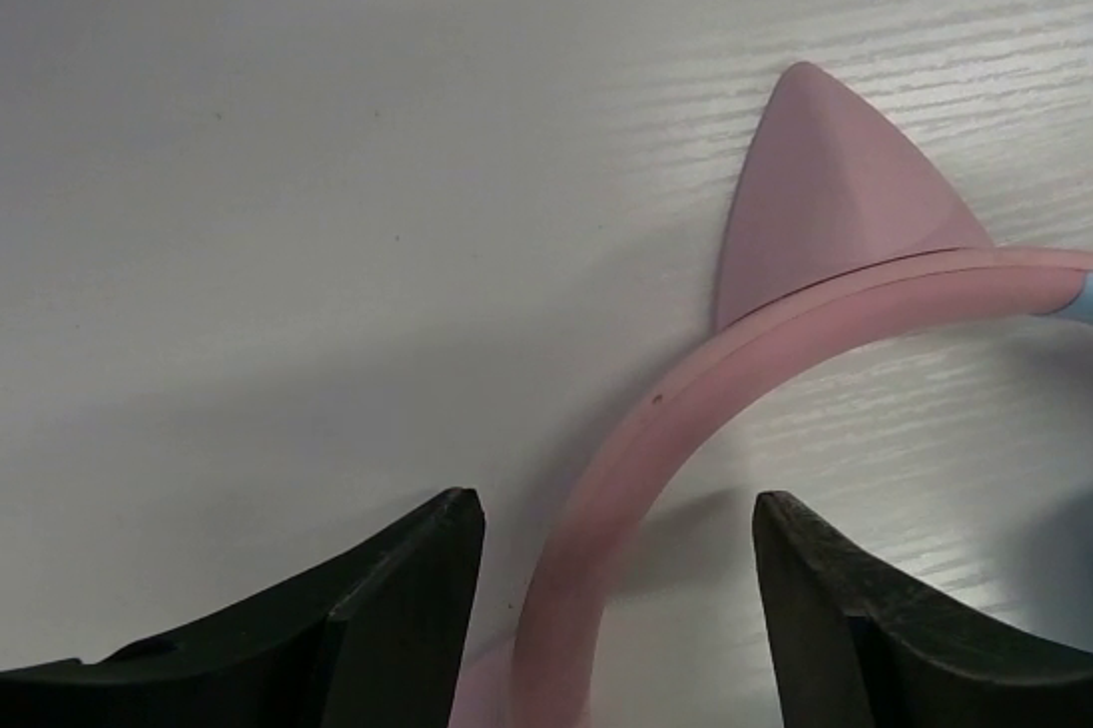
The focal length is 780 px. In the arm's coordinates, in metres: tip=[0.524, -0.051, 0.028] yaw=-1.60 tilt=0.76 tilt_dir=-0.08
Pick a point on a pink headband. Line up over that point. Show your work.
Pink headband: at (852, 248)
Going straight down, the gripper lands at: (613, 505)
Gap right in the image ~ 0.045 m
Gap up in the image ~ 0.047 m
Image right, in the arm's axes = (cos(yaw), sin(yaw)) = (cos(-1.60), sin(-1.60)) = (-0.029, -1.000)
Image up, in the arm's axes = (-sin(yaw), cos(yaw)) = (1.000, -0.029)
Move = gap right * image right + gap up * image up = 0.045 * (-0.029, -1.000) + 0.047 * (1.000, -0.029) = (0.046, -0.046) m
New position = tip + move = (0.524, -0.051) + (0.046, -0.046) = (0.570, -0.097) m
Length of the move = sqrt(0.046**2 + (-0.046)**2) = 0.065 m
Lined up already (within 0.02 m)? 0.065 >= 0.02, so no
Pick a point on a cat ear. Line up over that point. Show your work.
Cat ear: at (840, 198)
Going straight down, the gripper lands at: (613, 505)
Gap right in the image ~ 0.042 m
Gap up in the image ~ 0.057 m
Image right, in the arm's axes = (cos(yaw), sin(yaw)) = (cos(-1.60), sin(-1.60)) = (-0.029, -1.000)
Image up, in the arm's axes = (-sin(yaw), cos(yaw)) = (1.000, -0.029)
Move = gap right * image right + gap up * image up = 0.042 * (-0.029, -1.000) + 0.057 * (1.000, -0.029) = (0.056, -0.044) m
New position = tip + move = (0.524, -0.051) + (0.056, -0.044) = (0.580, -0.095) m
Length of the move = sqrt(0.056**2 + (-0.044)**2) = 0.071 m
Lined up already (within 0.02 m)? 0.071 >= 0.02, so no
